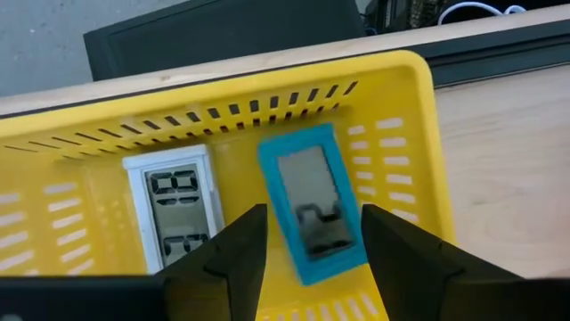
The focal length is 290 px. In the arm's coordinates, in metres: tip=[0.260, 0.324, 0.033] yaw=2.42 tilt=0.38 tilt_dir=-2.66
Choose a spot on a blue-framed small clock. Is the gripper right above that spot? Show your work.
Blue-framed small clock: pixel (311, 209)
Spot straight below the gripper: (308, 210)
Offset right in the image ≈ 0.001 m
Offset up in the image ≈ 0.000 m
Image right, in the arm's axes = (cos(yaw), sin(yaw)) = (cos(2.42), sin(2.42)) = (-0.751, 0.661)
Image up, in the arm's axes = (-sin(yaw), cos(yaw)) = (-0.661, -0.751)
Move = offset right · image right + offset up · image up = 0.001 · (-0.751, 0.661) + 0.000 · (-0.661, -0.751) = (-0.001, 0.001) m
Target = tip + move = (0.260, 0.324) + (-0.001, 0.001) = (0.259, 0.325) m
Distance to move = √((-0.001)² + 0.001²) = 0.001 m
Lined up (within 0.02 m)? 0.001 < 0.02, so yes
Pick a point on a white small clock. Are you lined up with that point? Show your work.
White small clock: pixel (174, 209)
Spot straight below the gripper: (308, 210)
Offset right in the image ≈ -0.057 m
Offset up in the image ≈ -0.001 m
Image right, in the arm's axes = (cos(yaw), sin(yaw)) = (cos(2.42), sin(2.42)) = (-0.751, 0.661)
Image up, in the arm's axes = (-sin(yaw), cos(yaw)) = (-0.661, -0.751)
Move = offset right · image right + offset up · image up = -0.057 · (-0.751, 0.661) + (-0.001) · (-0.661, -0.751) = (0.043, -0.037) m
Target = tip + move = (0.260, 0.324) + (0.043, -0.037) = (0.303, 0.287) m
Distance to move = √(0.043² + (-0.037)²) = 0.057 m
Lined up (within 0.02 m)? 0.057 ≥ 0.02, so no
